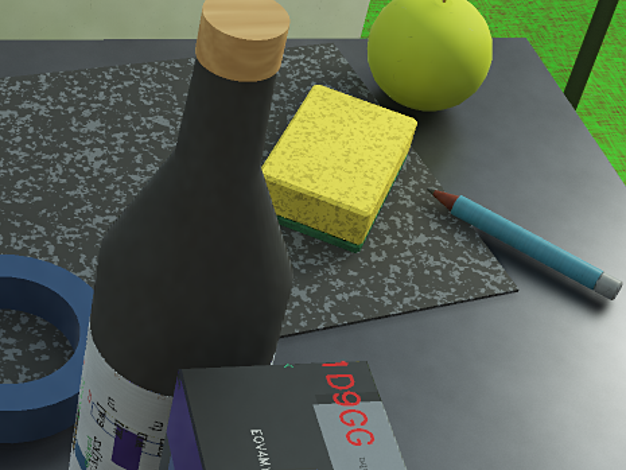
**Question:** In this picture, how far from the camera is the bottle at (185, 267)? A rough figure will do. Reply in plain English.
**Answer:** Measured from the camera, the bottle at (185, 267) is 0.52 metres away.

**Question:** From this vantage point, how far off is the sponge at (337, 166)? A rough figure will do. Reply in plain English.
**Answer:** The sponge at (337, 166) is at a depth of 0.87 metres.

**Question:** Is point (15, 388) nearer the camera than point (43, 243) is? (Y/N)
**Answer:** Y.

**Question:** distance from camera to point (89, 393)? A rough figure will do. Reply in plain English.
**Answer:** The estimated depth of point (89, 393) from the camera is 0.58 metres.

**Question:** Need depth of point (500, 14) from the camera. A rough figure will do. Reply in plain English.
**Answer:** The depth of point (500, 14) is 2.51 metres.

